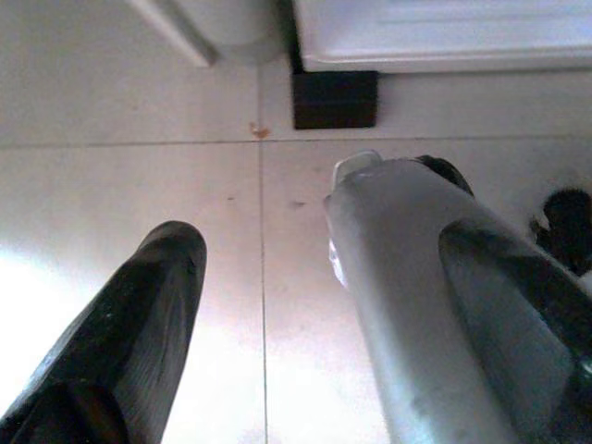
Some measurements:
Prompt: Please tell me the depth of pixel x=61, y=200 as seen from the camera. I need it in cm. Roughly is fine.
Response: 59 cm

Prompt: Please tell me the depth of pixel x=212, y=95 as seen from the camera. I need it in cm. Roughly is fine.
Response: 55 cm

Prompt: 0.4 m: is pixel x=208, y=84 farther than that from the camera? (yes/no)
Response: yes

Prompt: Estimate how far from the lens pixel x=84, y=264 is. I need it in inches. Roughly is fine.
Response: 23 in

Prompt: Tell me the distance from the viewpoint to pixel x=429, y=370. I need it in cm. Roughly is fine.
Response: 9 cm

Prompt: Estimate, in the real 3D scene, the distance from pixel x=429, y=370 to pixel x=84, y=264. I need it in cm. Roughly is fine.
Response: 63 cm

